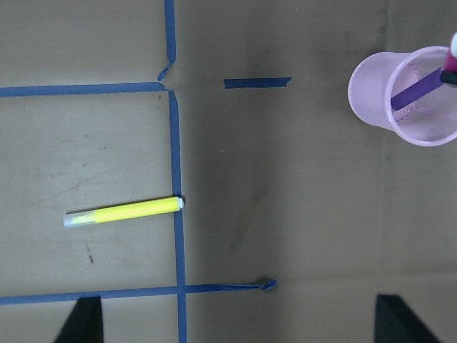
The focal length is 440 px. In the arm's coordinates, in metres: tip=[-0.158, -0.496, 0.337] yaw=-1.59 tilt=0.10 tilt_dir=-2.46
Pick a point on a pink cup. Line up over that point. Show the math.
Pink cup: pixel (442, 114)
Going straight down, the gripper lands at: (198, 137)
Gap right in the picture ≈ 0.241 m
Gap up in the picture ≈ 0.030 m
Picture right, in the arm's axes = (cos(yaw), sin(yaw)) = (cos(-1.59), sin(-1.59)) = (-0.019, -1.000)
Picture up, in the arm's axes = (-sin(yaw), cos(yaw)) = (1.000, -0.019)
Move = gap right * picture right + gap up * picture up = 0.241 * (-0.019, -1.000) + 0.030 * (1.000, -0.019) = (0.025, -0.242) m
New position = tip + move = (-0.158, -0.496) + (0.025, -0.242) = (-0.133, -0.738) m
Length of the move = sqrt(0.025^2 + (-0.242)^2) = 0.243 m
Lined up to begin with (within 0.02 m)? 0.243 >= 0.02, so no
